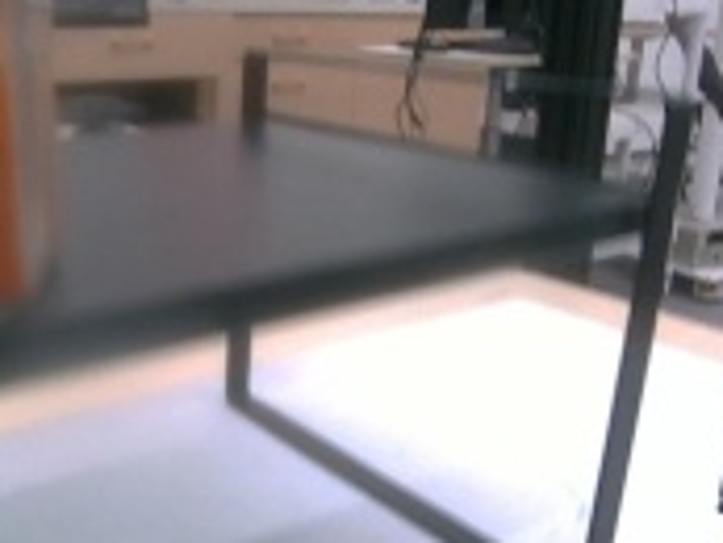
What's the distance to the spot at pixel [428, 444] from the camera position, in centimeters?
That's 44.8 cm.
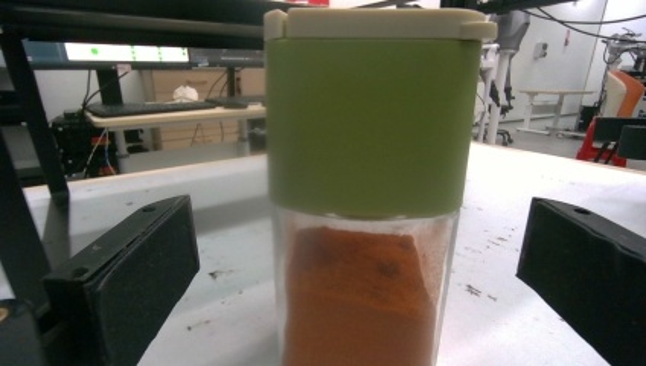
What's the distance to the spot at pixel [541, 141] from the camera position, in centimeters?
That's 419.1 cm.
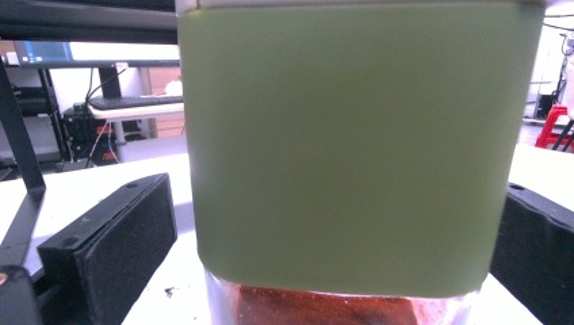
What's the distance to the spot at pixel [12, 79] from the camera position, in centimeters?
That's 224.3 cm.
